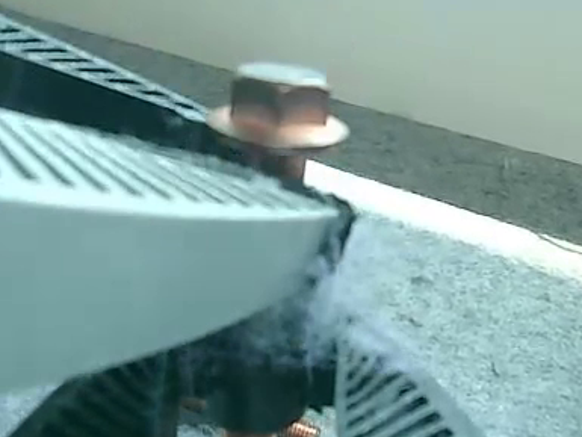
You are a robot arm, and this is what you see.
depth at the spot at pixel (463, 294): 340 millimetres.
viewer distance to the spot at pixel (2, 88): 98 millimetres.
distance camera to the spot at pixel (218, 65): 576 millimetres.
estimated depth of the spot at pixel (555, 91): 448 millimetres.
the spot at pixel (554, 167) to the spot at pixel (463, 294) straight line: 161 millimetres.
the spot at pixel (563, 406) depth value: 285 millimetres.
the spot at pixel (554, 167) vs the spot at pixel (363, 369) farther: The spot at pixel (554, 167).
